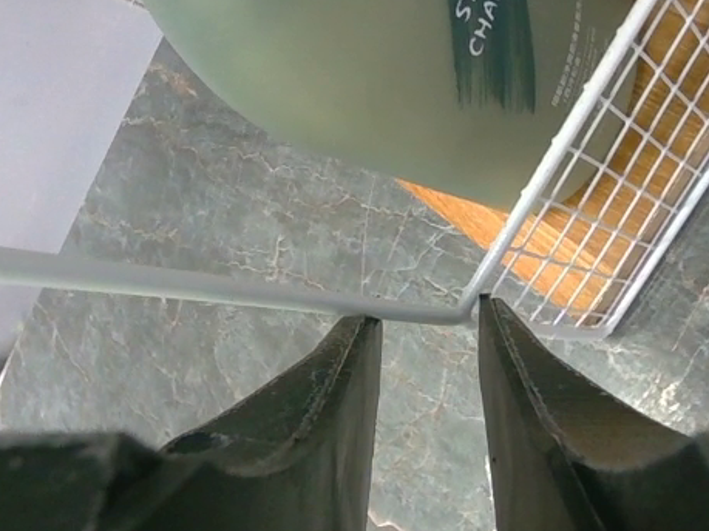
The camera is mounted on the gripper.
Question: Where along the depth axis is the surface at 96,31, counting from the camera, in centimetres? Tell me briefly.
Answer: The distance from the camera to the surface at 96,31 is 47.3 cm.

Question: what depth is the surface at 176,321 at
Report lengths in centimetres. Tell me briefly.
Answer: The camera sees the surface at 176,321 at a depth of 39.0 cm.

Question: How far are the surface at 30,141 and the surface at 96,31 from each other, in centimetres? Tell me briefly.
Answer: From the surface at 30,141 to the surface at 96,31 it is 10.0 cm.

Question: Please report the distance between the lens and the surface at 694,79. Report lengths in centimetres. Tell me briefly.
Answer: From where the picture was taken, the surface at 694,79 is about 17.0 cm away.

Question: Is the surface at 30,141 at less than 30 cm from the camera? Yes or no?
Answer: No

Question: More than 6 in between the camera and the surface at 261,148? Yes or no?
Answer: Yes

